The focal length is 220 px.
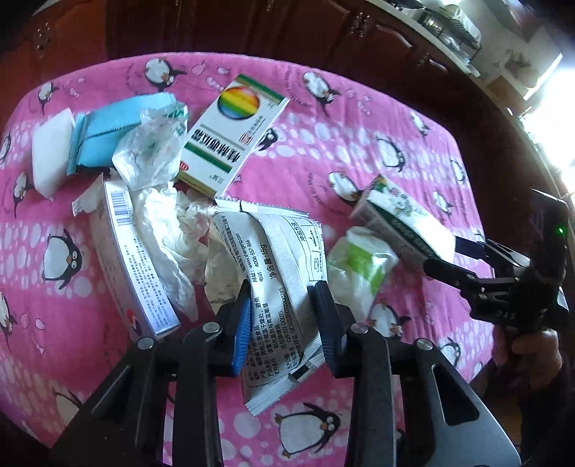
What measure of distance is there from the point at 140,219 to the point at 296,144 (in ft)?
0.58

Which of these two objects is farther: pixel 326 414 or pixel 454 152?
pixel 454 152

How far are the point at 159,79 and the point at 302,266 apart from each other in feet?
0.83

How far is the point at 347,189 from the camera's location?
0.749 ft

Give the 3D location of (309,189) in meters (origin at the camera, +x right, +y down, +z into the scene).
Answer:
(0.024, -0.044, 0.212)

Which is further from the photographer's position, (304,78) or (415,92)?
(415,92)

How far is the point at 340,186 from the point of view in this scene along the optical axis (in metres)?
0.23

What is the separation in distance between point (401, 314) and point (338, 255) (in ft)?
0.32

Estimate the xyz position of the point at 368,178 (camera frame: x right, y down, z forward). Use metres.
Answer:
(0.101, -0.068, 0.248)

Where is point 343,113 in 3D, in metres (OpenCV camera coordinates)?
(0.076, -0.157, 0.249)

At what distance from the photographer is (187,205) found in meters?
0.15

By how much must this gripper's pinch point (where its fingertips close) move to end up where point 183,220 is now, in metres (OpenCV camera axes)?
(-0.072, -0.046, 0.017)

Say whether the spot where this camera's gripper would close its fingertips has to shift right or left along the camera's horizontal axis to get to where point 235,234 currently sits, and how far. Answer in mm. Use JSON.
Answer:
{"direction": "left", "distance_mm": 24}

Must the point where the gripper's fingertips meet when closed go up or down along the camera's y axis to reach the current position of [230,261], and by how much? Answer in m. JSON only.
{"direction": "up", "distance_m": 0.021}

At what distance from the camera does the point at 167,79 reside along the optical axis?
17.7 cm

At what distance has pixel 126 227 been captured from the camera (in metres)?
0.11

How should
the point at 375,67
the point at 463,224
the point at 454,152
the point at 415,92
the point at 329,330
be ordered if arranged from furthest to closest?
the point at 415,92, the point at 375,67, the point at 454,152, the point at 463,224, the point at 329,330

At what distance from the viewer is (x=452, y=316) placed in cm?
20.8

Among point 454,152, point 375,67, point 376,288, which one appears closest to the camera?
point 376,288

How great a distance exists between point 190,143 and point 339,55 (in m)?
1.13

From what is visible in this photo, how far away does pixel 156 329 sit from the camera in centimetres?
9.2

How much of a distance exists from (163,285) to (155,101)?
0.16 metres

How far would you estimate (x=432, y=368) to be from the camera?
2.05 inches

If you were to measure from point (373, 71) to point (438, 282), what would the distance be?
1.21m

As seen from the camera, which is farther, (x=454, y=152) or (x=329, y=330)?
(x=454, y=152)

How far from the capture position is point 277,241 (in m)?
0.11

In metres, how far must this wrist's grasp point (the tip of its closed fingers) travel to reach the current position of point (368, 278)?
0.07
